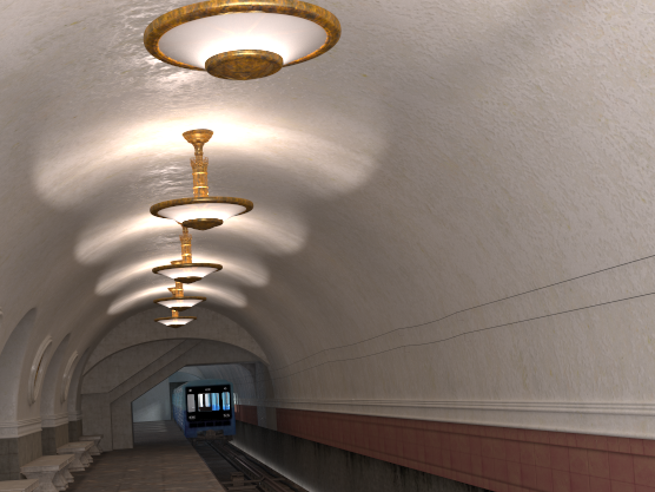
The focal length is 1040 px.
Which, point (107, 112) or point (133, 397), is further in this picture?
point (133, 397)

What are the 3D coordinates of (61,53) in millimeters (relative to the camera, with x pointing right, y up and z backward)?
(-1771, 1275, -6996)

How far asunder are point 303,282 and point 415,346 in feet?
14.8

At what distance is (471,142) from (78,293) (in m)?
11.0

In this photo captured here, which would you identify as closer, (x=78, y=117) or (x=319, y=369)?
(x=78, y=117)

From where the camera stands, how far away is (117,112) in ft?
29.2

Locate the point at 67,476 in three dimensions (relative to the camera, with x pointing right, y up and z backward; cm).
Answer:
(-479, -423, -1882)

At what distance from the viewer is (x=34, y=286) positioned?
1363cm

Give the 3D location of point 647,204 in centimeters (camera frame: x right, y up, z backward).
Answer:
(199, 25, -664)

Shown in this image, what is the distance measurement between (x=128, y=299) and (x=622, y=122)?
18.9 m

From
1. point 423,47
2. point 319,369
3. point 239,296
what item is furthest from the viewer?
point 239,296

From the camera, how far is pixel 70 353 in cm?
2268

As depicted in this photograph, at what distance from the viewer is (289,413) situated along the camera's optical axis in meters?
27.0

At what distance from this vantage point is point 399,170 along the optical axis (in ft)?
32.0

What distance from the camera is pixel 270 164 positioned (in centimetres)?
1143

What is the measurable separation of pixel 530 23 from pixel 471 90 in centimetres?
125

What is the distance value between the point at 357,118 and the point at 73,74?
8.47ft

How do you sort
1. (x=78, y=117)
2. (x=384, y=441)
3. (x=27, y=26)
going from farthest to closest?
(x=384, y=441) → (x=78, y=117) → (x=27, y=26)

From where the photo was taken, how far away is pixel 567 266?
26.6 feet

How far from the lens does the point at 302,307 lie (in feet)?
63.7

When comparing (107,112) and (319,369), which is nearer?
(107,112)

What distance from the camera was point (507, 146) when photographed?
7772mm

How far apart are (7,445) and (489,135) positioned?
1084cm
